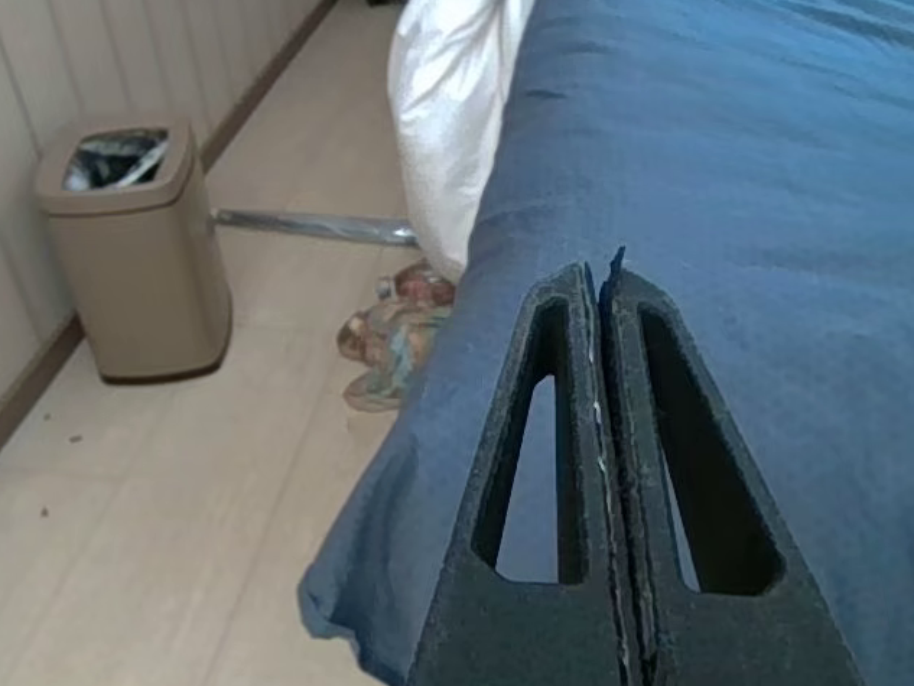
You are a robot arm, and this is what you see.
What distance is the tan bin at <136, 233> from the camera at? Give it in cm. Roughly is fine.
About 107 cm.

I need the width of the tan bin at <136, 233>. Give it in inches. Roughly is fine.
About 7 in.

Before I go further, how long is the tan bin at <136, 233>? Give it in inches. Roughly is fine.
About 13 in.

